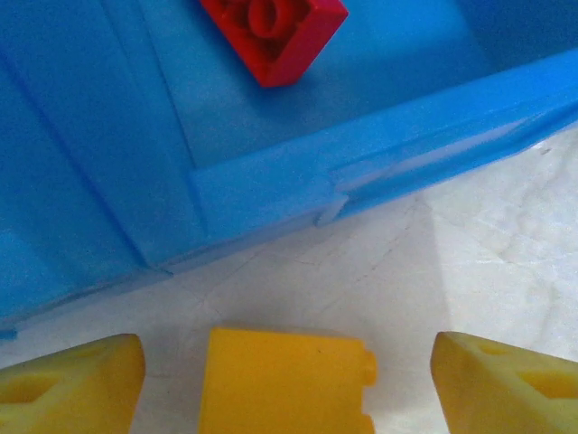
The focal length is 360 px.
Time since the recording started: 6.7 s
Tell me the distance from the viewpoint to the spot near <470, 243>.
129 millimetres
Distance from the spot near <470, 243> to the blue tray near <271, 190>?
94 millimetres
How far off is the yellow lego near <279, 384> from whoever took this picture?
84 millimetres
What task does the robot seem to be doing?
Putting toy bricks in a container
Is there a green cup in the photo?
No
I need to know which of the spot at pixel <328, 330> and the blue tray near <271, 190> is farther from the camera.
the spot at pixel <328, 330>
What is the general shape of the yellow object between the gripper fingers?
Blocky, with small bumps on one side
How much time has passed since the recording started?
6.7 s
